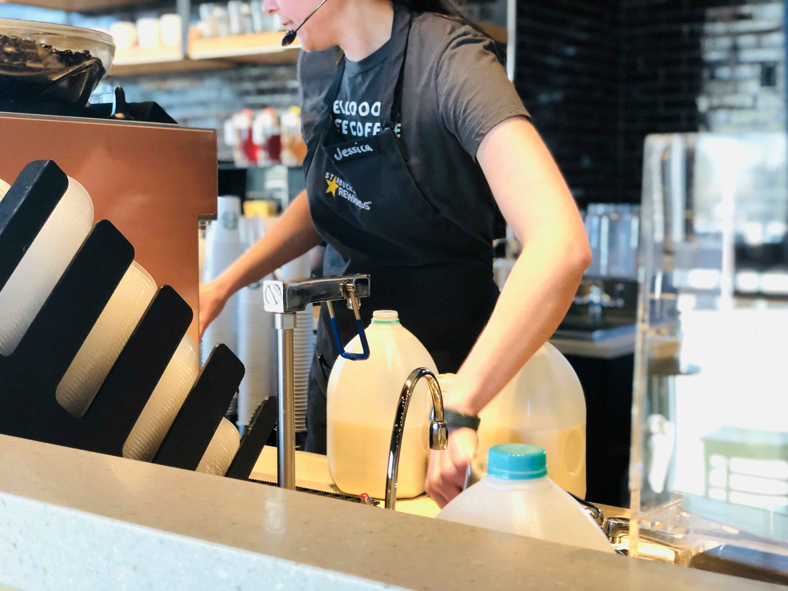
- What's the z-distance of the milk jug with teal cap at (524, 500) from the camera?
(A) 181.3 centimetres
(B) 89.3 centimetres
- (B) 89.3 centimetres
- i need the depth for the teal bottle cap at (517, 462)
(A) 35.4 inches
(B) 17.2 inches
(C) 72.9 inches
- (A) 35.4 inches
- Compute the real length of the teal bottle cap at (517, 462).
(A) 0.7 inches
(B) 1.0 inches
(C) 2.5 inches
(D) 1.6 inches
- (D) 1.6 inches
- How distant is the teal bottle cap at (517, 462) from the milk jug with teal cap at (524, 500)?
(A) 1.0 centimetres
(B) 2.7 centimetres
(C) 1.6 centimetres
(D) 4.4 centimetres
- (B) 2.7 centimetres
